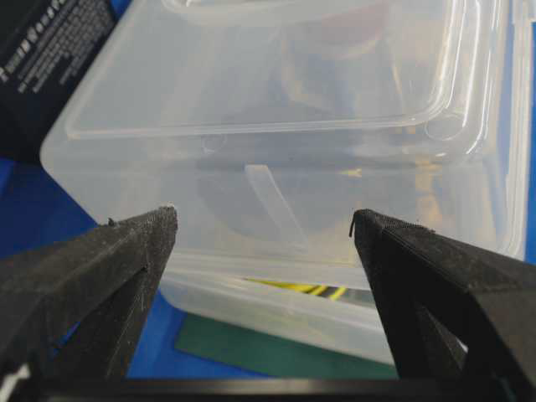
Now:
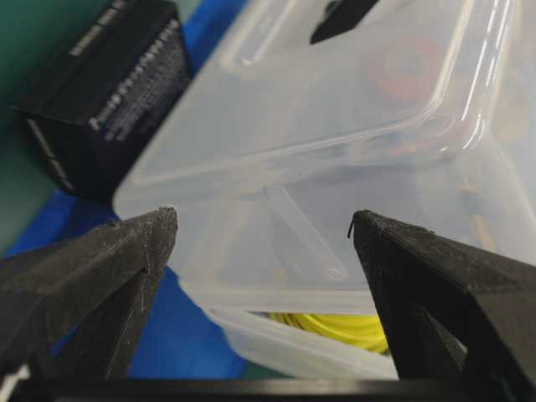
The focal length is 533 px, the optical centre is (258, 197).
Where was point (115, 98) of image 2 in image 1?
[25, 45]
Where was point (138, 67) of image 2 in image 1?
[50, 10]
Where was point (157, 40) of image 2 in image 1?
out of view
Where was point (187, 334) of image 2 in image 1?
hidden
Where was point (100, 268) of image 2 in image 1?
on the gripper
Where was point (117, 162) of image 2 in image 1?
[36, 116]
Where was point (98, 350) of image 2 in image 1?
on the gripper
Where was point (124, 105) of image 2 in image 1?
[36, 52]
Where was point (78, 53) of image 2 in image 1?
out of view
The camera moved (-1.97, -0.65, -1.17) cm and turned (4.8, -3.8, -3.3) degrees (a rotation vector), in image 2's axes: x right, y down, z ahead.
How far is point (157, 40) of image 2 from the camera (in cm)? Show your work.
Same point in image 1: out of view, so can't triangulate
Estimated depth ~ 34.7 cm
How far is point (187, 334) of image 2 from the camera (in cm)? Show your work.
Same point in image 1: hidden, so can't triangulate
Estimated depth ~ 34.4 cm
